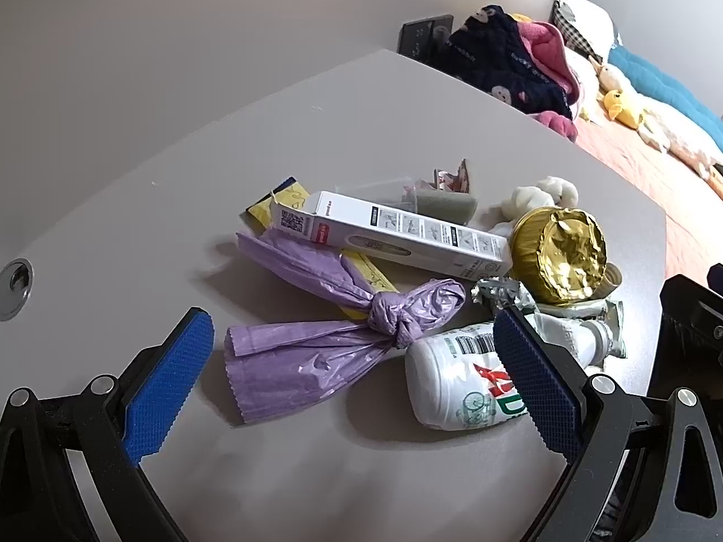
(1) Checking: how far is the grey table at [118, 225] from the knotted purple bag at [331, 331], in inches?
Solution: It's about 8.1 in.
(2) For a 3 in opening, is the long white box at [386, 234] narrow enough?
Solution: yes
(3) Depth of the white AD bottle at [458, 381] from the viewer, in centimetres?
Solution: The white AD bottle at [458, 381] sits about 15.6 cm away.
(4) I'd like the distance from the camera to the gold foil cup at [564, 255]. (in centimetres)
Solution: That's 20.7 cm.
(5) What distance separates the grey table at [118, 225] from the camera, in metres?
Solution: That's 0.245 m.
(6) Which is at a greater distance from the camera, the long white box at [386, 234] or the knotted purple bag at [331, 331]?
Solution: The long white box, it's more distant.
